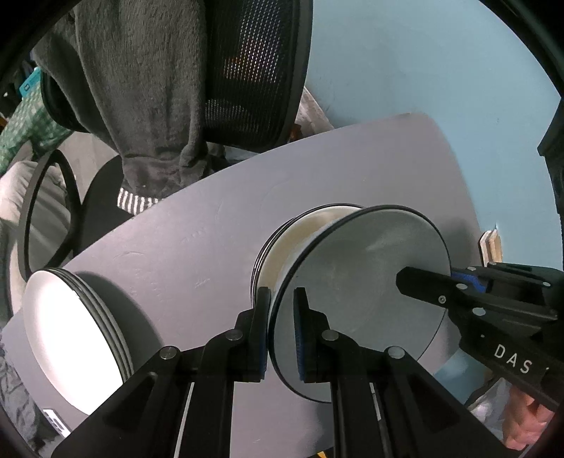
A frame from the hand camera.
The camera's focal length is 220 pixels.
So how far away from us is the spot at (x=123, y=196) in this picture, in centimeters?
Approx. 34.6 cm.
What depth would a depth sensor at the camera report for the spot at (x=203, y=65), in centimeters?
Approx. 17.3 cm.
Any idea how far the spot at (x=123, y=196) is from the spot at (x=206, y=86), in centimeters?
Approx. 28.4 cm.
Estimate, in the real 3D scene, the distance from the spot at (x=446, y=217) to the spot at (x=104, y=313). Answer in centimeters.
Approx. 39.9 cm.
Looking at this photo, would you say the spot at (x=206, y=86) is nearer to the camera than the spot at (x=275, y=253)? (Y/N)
N.
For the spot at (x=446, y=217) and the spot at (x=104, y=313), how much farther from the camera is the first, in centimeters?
Approx. 9.4 cm.
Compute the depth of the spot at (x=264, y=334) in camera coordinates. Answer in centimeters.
Approx. 8.2 cm.
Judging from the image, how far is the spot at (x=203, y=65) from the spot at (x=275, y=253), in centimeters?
Approx. 22.2 cm.
